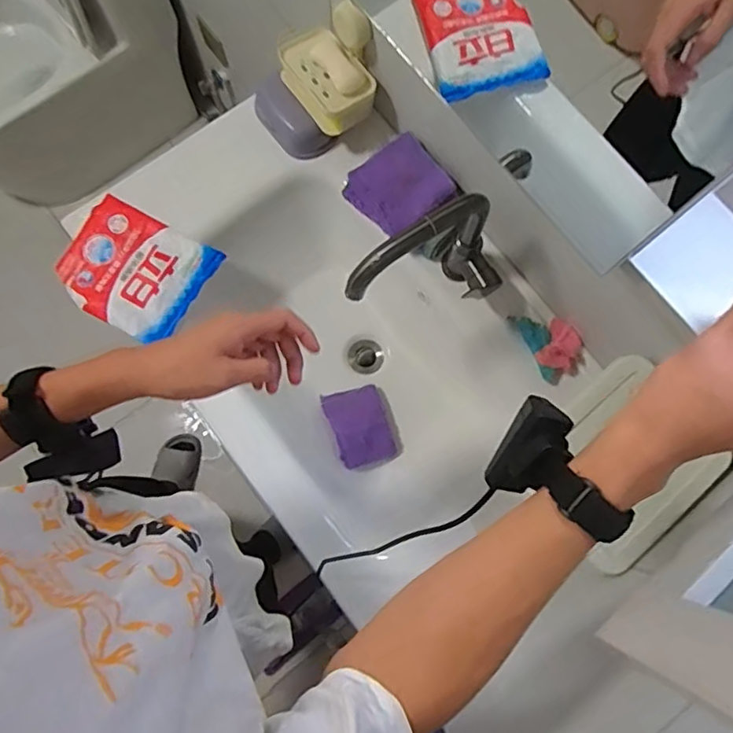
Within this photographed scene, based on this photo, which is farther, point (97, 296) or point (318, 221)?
point (318, 221)

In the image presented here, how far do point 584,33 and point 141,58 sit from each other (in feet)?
4.56

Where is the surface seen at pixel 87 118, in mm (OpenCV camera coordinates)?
(-732, -652, 1545)

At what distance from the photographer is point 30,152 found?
1622mm

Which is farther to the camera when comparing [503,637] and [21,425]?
[21,425]

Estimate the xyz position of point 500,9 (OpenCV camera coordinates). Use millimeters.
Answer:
(209, -558, 919)

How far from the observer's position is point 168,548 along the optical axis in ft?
1.36

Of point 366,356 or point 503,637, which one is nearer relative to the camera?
point 503,637

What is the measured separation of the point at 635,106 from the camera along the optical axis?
3.438ft

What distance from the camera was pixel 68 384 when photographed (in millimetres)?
439

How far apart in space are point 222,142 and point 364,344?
1.231ft

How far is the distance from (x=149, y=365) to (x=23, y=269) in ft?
6.33

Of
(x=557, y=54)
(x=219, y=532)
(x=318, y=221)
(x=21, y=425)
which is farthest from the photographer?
(x=557, y=54)

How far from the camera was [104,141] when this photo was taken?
162.9 centimetres

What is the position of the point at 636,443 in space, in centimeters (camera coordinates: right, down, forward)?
(16.1, 4.6, 35.0)

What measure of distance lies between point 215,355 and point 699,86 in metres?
0.78

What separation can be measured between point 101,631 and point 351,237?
735mm

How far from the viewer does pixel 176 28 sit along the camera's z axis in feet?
4.43

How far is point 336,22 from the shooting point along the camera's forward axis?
779 mm

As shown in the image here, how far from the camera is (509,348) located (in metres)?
0.82

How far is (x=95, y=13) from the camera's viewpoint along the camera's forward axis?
1290mm

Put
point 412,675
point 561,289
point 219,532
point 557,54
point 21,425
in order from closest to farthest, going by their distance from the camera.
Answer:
point 412,675, point 21,425, point 219,532, point 561,289, point 557,54

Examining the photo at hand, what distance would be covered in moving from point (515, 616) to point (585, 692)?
0.590 feet
